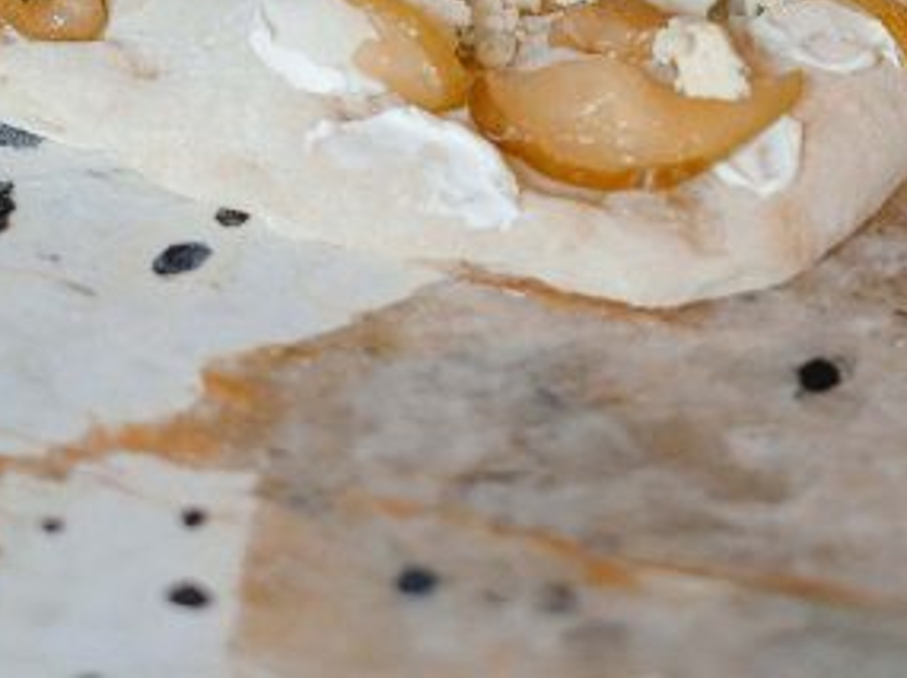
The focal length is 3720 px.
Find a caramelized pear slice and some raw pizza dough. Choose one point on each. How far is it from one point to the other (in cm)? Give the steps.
Caramelized pear slice: at (618, 122), depth ≈ 74.2 cm
Raw pizza dough: at (268, 27), depth ≈ 75.9 cm
Difference in the image plane ≈ 7.3 cm
Depth difference = 75.9 - 74.2 = 1.7 cm
Distance = sqrt(difference in the image plane^2 + depth difference^2) = sqrt(7.3^2 + 1.7^2) = 7.5 cm
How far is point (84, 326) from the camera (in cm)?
72.6
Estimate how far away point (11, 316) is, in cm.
72.7
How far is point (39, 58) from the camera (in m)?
0.764
